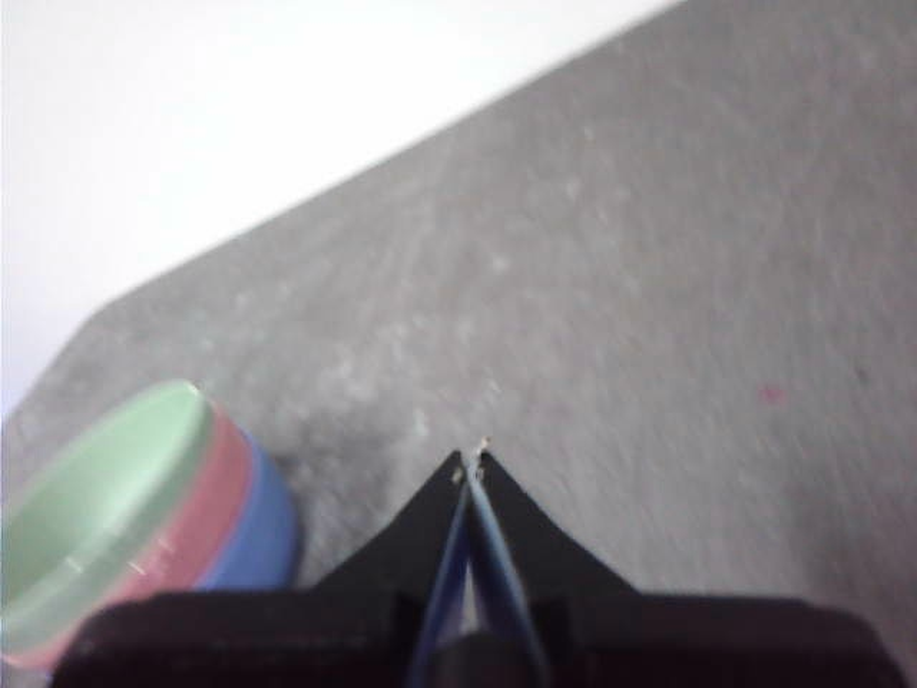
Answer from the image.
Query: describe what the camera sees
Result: A slightly blurry, tilted view over a grey speckled surface, with the dark gripper at the bottom and some colored round containers at the left.
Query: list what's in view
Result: Nested green, red and blue bowls, a grey speckled surface, a plain white background and the gripper's dark fingers.
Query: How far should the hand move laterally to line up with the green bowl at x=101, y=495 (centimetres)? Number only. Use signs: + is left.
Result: 22.6
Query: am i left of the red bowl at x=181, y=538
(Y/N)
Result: N
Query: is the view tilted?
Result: Yes, it's tilted.
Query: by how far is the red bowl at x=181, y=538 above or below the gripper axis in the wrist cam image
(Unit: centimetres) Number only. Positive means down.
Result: 11.6
